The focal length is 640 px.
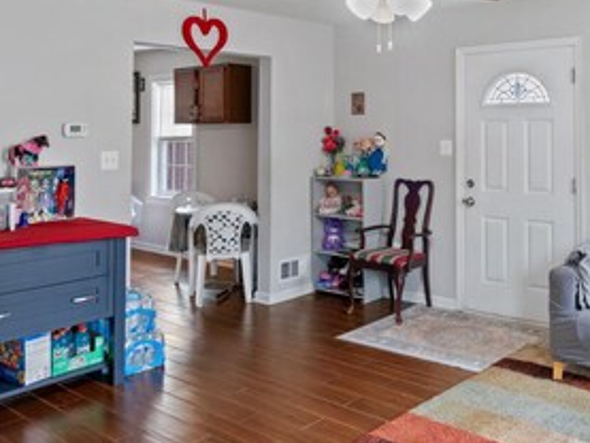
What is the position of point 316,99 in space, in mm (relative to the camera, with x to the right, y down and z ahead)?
(205, -1075, 5575)

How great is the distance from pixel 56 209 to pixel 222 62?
2844 mm

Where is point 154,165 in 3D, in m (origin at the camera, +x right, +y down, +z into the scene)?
(-1.64, -0.71, 8.19)

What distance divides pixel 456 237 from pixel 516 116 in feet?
3.45

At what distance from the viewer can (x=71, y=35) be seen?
420cm

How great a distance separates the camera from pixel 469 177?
187 inches

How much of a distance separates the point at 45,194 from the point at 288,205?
6.37 feet

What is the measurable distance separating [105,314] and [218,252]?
5.53 feet

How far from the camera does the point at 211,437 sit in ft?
10.4

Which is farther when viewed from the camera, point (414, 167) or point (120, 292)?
point (414, 167)

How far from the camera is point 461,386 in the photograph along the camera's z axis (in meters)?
3.51

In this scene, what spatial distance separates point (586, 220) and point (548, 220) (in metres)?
0.29

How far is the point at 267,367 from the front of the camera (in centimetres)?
404

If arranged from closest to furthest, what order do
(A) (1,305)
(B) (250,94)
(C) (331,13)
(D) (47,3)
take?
1. (A) (1,305)
2. (D) (47,3)
3. (C) (331,13)
4. (B) (250,94)

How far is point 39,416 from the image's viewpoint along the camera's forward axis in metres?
3.53

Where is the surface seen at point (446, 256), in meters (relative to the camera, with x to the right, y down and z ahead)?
(1.21, 0.27, 4.97)

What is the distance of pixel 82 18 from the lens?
4.22 m

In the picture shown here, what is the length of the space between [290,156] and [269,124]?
0.33 meters

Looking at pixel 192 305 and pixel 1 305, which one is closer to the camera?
pixel 1 305

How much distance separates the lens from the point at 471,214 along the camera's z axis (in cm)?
478

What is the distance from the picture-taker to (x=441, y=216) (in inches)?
195

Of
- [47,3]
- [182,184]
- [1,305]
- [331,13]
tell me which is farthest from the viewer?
[182,184]

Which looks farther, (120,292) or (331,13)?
(331,13)
